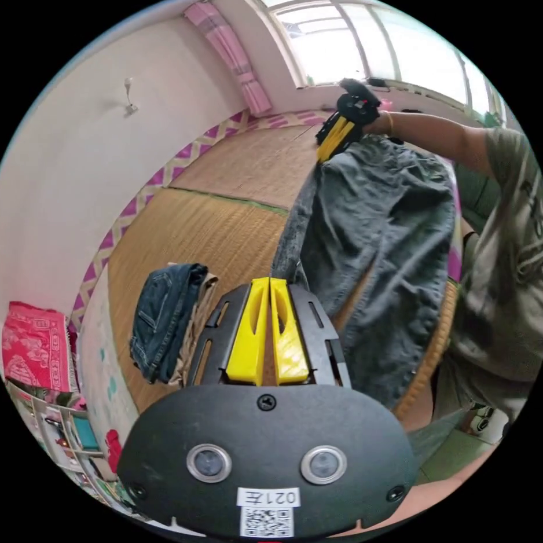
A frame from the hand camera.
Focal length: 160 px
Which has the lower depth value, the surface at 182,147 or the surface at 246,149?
The surface at 246,149.
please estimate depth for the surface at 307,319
8.4cm.
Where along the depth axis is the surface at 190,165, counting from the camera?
125.1cm.
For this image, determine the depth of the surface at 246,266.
42.3cm.
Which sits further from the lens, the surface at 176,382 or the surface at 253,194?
The surface at 253,194.
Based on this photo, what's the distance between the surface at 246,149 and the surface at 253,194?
64.0cm.
